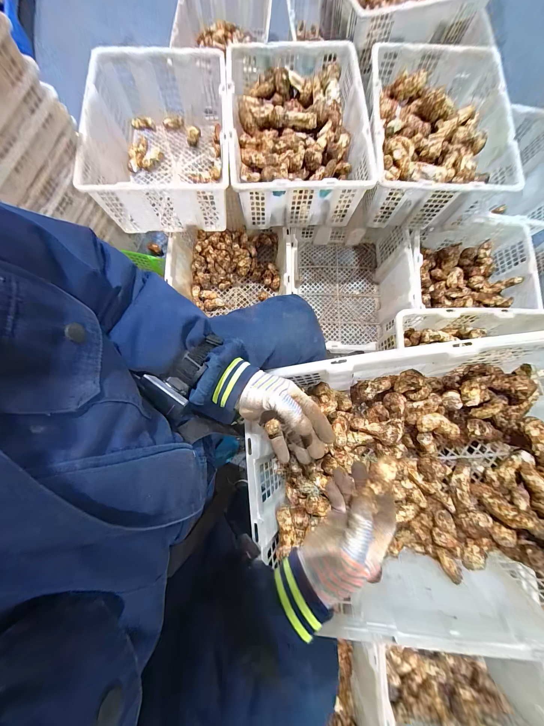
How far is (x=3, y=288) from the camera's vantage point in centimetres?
13.4

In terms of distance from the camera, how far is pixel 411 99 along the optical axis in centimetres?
69.5

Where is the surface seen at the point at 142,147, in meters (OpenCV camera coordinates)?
(-0.379, -0.630, 0.715)

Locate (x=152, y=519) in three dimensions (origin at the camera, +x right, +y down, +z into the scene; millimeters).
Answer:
(-75, 99, 154)

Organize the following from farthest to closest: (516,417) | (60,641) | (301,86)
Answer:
(301,86)
(516,417)
(60,641)

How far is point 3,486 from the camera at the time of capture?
0.099m

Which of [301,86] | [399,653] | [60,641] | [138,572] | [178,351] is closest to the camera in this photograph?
[60,641]

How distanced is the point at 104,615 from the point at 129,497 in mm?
63

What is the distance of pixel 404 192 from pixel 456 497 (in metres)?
0.676

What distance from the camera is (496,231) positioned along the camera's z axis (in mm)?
756

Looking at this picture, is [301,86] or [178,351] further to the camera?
[301,86]

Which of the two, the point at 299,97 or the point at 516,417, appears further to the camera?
the point at 299,97

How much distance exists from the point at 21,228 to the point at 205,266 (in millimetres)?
686

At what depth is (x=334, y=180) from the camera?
571mm

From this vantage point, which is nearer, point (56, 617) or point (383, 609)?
point (56, 617)

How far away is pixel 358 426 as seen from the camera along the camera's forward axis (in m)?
0.436

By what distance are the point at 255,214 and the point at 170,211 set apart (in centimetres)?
22.3

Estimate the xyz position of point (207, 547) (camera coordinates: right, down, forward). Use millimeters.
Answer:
(-83, 239, 316)

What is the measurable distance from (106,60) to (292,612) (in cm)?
117.6

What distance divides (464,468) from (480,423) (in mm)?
81

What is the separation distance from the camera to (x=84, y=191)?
0.557 metres

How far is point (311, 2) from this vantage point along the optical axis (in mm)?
926

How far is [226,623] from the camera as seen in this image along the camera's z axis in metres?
0.246
